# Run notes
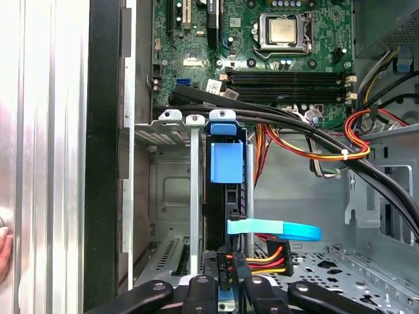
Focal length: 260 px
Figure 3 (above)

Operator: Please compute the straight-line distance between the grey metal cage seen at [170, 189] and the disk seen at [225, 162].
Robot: They're about 166 millimetres apart.
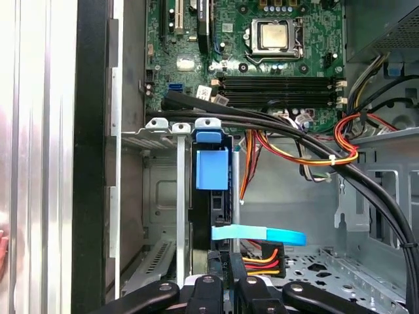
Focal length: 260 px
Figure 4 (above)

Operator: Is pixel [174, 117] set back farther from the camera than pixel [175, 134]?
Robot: yes
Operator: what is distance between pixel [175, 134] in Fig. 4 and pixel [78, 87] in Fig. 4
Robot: I'd say 66 millimetres.
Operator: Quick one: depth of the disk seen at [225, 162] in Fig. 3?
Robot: Depth: 168 millimetres.
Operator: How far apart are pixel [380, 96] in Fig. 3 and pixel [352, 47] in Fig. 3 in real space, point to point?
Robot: Straight line: 75 millimetres.
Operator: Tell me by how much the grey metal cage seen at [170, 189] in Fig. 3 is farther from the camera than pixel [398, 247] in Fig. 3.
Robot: Looks like 78 millimetres.
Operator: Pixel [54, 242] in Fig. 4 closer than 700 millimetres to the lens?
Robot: yes
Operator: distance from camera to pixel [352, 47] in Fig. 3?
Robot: It's about 324 millimetres away.
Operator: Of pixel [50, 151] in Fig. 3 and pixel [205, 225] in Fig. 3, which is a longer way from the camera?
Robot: Pixel [50, 151] in Fig. 3 is deeper.
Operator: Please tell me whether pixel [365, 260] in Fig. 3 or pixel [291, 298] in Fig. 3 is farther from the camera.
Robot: Pixel [365, 260] in Fig. 3, I'd say.
